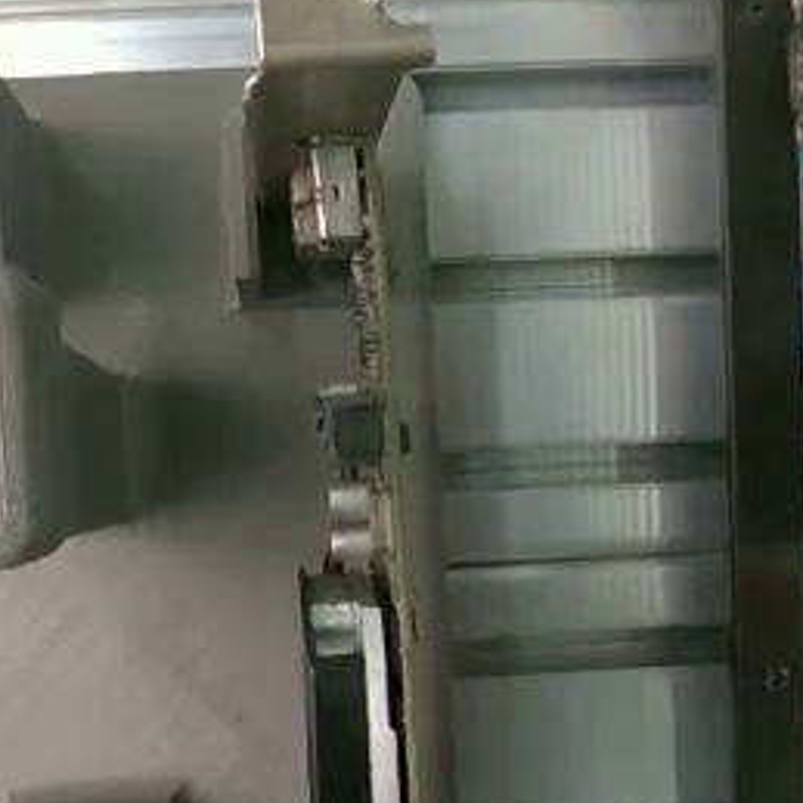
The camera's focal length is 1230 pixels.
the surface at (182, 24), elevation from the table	0 mm.
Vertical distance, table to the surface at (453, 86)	0 mm.
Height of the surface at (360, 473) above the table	74 mm.
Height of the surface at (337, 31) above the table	126 mm.
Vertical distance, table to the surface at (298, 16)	127 mm.
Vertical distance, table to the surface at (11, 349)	146 mm.
